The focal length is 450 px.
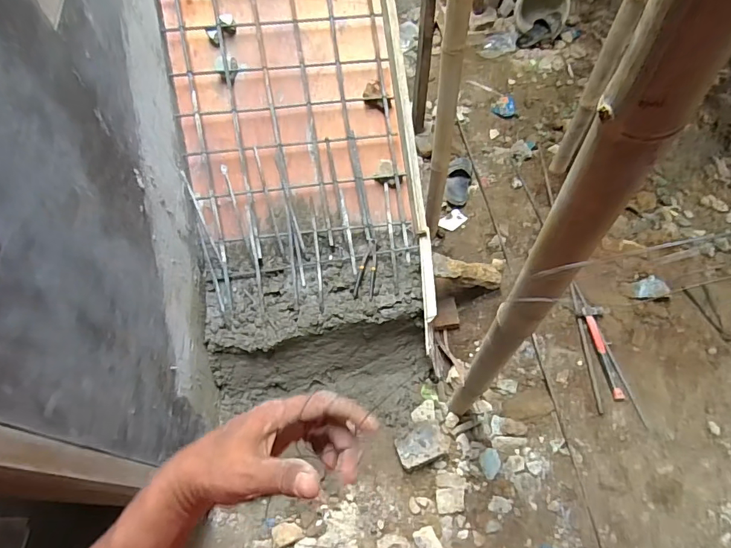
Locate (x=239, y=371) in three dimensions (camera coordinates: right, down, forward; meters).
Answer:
(-0.418, 0.322, 1.491)

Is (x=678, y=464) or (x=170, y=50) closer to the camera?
(x=678, y=464)

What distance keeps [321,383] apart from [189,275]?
0.562 meters

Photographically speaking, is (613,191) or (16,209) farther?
(16,209)

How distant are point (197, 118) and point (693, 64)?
148.2 centimetres

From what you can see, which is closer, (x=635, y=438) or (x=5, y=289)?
(x=5, y=289)

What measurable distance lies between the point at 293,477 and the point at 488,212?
172.8 centimetres

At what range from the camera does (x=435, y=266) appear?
1.544m

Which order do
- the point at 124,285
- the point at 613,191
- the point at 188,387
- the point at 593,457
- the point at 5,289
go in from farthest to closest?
the point at 593,457
the point at 188,387
the point at 124,285
the point at 5,289
the point at 613,191

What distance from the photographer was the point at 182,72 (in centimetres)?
152.2

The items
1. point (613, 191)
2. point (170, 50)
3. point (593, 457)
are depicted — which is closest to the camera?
point (613, 191)

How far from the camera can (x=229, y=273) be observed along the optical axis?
1.522 meters

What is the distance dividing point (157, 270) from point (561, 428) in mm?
1282

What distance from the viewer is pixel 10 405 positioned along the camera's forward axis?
57.6cm

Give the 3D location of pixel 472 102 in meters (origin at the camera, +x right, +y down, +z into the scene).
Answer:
(0.530, -0.851, 2.235)

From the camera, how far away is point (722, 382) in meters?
1.477

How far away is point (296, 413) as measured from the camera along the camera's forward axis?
14.16 inches

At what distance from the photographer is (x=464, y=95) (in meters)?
2.269

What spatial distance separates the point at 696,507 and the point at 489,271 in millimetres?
897

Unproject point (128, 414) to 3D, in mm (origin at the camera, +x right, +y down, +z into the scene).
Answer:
(-461, 273, 876)

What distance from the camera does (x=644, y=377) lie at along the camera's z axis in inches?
57.79

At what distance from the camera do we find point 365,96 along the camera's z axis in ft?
5.126

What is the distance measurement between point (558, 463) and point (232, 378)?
1.062 m
